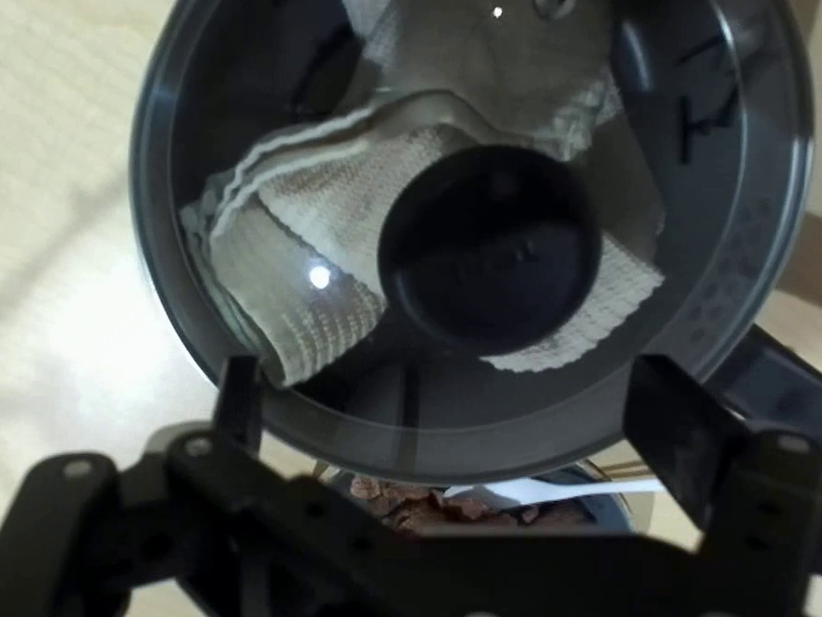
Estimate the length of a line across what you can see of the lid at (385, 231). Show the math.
Physical size ≈ 21.1 cm
Edges: (139, 231), (792, 231)
Size in pixels = 792 − 139 = 653 px
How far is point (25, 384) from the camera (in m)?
0.35
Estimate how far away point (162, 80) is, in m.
0.21
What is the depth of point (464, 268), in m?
0.18
